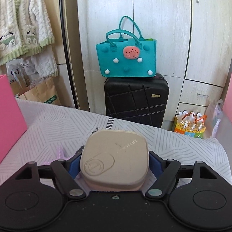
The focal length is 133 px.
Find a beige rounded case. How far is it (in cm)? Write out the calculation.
Position in the image: (118, 151)
Opposite edges: (80, 158), (148, 164)
Span in pixels = √((148 - 80)² + (164 - 158)²) = 68 px
Real span ≈ 6.5 cm
Distance from the camera = focal length · real span / span in pixels = 133 · 6.5 / 68 = 12.7 cm
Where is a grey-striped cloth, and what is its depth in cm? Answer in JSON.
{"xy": [180, 148], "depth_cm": 17.5}
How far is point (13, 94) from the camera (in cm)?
16.5
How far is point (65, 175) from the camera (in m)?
0.072
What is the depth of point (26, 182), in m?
0.056
